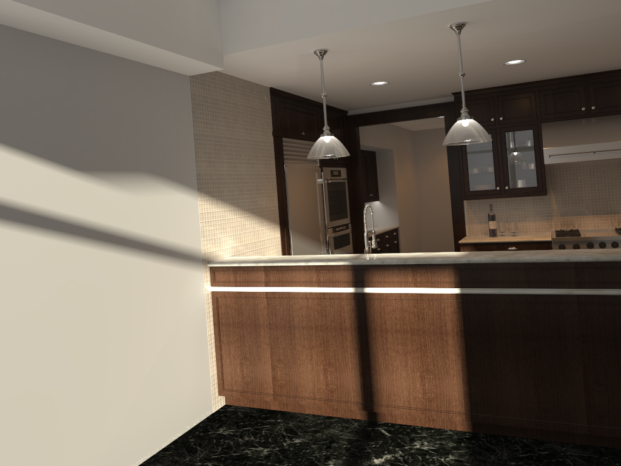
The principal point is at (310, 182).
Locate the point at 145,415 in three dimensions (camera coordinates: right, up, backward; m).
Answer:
(-1.02, -1.44, -3.30)

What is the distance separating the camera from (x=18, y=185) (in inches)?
104

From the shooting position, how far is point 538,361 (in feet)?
10.2

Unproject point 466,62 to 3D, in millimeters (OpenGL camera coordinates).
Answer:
(1362, 1046, -4687)

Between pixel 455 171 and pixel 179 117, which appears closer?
pixel 179 117

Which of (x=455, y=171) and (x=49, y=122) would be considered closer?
(x=49, y=122)

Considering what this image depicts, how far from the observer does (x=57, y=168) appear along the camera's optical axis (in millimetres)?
2852

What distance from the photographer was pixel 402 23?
134 inches

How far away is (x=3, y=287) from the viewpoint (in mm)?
2524

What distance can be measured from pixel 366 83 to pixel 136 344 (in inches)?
128

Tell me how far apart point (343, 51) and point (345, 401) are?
8.14 feet

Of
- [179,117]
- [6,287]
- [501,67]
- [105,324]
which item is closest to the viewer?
[6,287]

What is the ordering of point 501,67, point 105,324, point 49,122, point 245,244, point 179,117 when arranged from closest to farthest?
point 49,122
point 105,324
point 179,117
point 245,244
point 501,67

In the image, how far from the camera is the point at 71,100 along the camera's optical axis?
2.97 meters

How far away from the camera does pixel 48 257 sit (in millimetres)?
2757

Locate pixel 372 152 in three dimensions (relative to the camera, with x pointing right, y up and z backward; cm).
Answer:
(101, 49, -879)

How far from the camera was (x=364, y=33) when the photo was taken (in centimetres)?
358

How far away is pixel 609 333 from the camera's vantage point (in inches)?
116

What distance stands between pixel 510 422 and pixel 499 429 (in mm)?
138

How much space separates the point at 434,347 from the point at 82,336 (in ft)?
6.79

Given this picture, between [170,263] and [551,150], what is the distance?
402cm

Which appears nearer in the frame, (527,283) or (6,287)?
(6,287)

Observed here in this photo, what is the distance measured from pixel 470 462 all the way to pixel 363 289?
1.14 metres
